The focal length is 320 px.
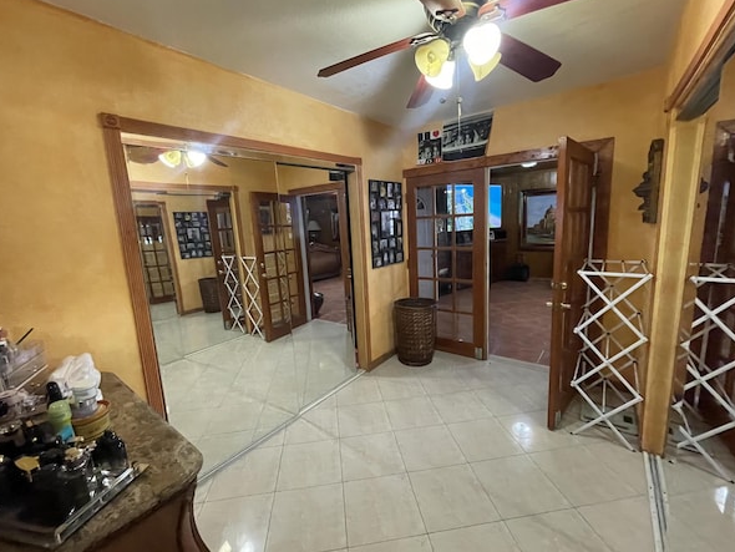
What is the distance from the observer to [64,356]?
1366mm

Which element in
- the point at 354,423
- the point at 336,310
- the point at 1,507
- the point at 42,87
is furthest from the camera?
the point at 336,310

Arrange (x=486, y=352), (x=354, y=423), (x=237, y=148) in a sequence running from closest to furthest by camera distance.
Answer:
(x=237, y=148)
(x=354, y=423)
(x=486, y=352)

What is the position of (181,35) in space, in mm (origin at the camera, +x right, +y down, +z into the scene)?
(-896, -1156, 1522)

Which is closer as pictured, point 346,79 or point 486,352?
point 346,79

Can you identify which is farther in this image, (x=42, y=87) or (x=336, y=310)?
(x=336, y=310)

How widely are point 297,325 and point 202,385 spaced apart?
1133 mm

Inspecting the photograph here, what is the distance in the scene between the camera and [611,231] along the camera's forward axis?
255 centimetres

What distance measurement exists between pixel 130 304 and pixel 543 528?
2244 mm

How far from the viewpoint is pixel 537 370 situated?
3084mm

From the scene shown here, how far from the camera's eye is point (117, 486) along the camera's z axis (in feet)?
2.54

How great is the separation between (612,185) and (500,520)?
2.43m

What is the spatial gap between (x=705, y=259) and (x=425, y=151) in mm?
2278

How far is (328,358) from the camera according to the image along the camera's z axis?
330 centimetres

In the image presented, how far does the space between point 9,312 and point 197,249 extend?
1.01 m

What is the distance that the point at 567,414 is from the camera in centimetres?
243

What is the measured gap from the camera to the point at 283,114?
2206mm

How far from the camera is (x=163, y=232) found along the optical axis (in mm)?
1931

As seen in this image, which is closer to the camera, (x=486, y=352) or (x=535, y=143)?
(x=535, y=143)

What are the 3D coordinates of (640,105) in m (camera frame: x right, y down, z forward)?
(1.95, -1.22, 2.33)

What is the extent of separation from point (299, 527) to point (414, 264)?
8.32 ft

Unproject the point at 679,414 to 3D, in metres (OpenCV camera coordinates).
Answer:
(1.87, 0.83, 1.99)

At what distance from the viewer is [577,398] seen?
2641 millimetres
